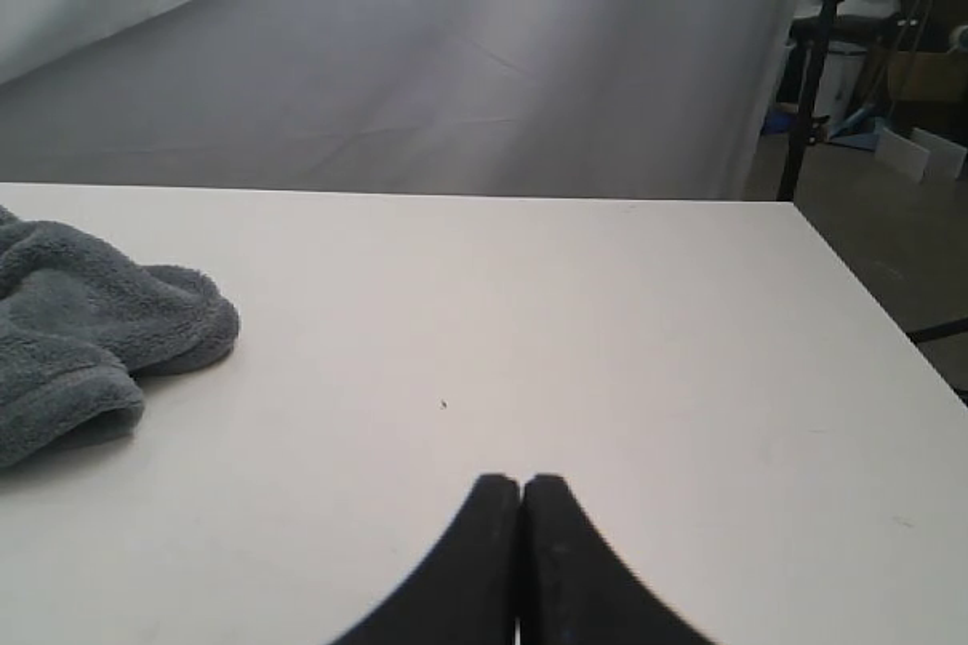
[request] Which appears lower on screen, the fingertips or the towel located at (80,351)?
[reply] The fingertips.
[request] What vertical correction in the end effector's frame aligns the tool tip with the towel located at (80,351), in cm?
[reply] 5.3 cm down.
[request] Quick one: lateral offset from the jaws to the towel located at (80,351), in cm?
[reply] 19.5 cm left.
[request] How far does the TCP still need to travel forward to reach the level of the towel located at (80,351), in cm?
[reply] 24.3 cm.
